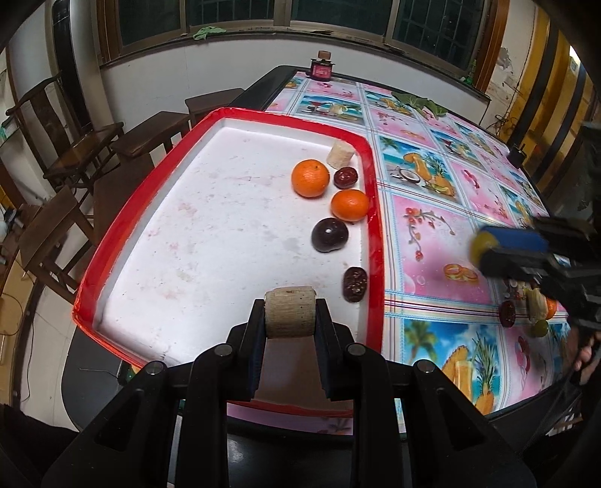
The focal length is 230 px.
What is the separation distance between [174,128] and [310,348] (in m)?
1.131

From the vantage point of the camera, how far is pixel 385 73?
3.218ft

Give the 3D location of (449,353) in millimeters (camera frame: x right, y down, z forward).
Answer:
(137, 91, 146)

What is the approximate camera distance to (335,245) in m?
0.179

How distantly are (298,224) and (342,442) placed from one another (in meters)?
0.178

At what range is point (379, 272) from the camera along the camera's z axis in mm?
158

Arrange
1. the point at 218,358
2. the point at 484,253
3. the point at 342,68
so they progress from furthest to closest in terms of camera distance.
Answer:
the point at 342,68, the point at 484,253, the point at 218,358

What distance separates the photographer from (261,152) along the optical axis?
258 millimetres

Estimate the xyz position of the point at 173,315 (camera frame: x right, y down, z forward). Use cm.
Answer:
(-8.2, 5.0, 14.5)

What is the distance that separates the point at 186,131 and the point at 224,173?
39.83 inches

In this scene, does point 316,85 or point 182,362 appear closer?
point 182,362

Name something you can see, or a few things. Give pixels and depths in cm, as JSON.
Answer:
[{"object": "red-rimmed white tray", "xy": [120, 225], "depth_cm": 15.2}, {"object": "dark round fruit", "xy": [329, 234], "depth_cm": 17.5}, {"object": "small dark jar", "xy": [321, 67], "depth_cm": 47.9}, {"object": "patterned tablecloth", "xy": [431, 225], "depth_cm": 22.8}]

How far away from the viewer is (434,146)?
34.9 centimetres

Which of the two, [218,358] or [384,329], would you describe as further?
[384,329]

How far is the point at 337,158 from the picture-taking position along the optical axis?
0.248m

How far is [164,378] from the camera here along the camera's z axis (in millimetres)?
62

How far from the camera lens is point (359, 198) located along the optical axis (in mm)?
195

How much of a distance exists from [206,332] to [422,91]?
1.580 meters
